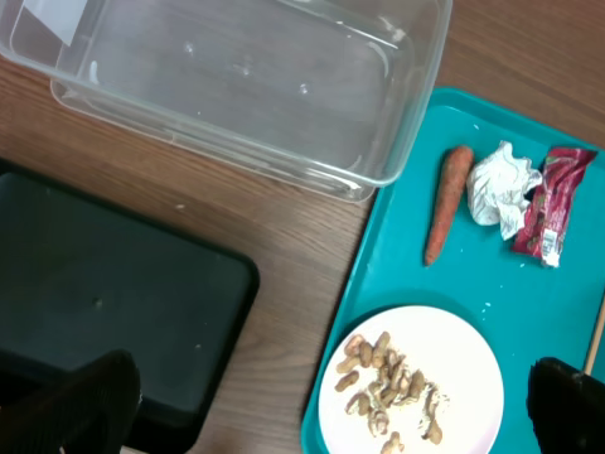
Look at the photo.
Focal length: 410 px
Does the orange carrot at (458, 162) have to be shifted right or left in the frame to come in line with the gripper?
Left

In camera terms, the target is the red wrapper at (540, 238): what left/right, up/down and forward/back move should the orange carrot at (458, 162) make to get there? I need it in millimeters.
Right: 88 mm; down: 77 mm; forward: 10 mm

